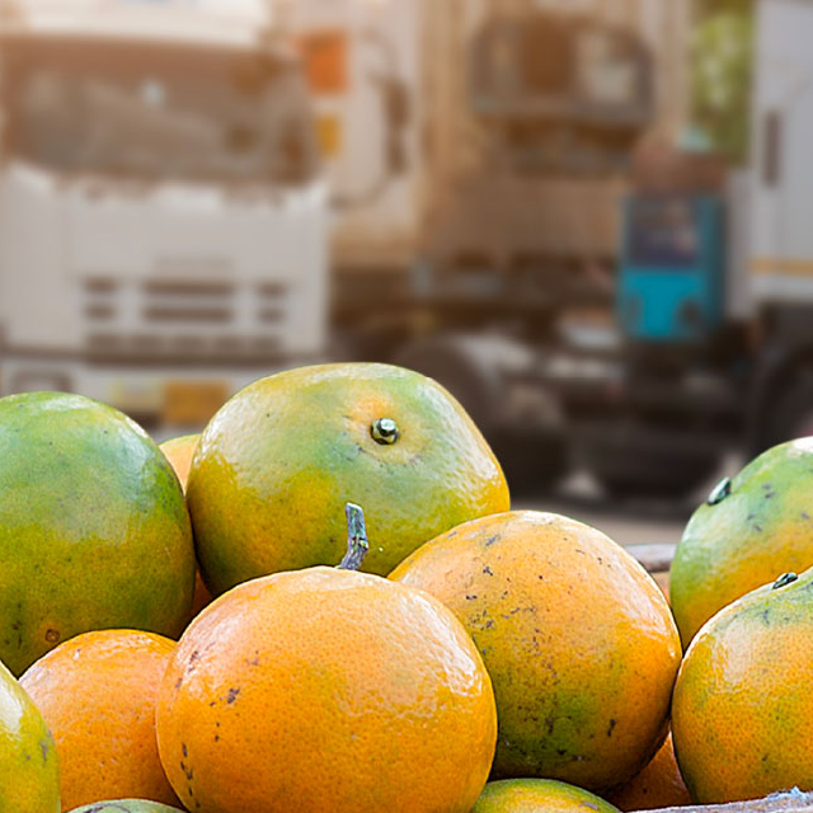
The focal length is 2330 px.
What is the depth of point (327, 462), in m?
2.277
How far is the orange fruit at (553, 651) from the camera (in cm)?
204.7
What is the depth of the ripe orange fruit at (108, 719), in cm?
197.3
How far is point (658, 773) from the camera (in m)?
2.160
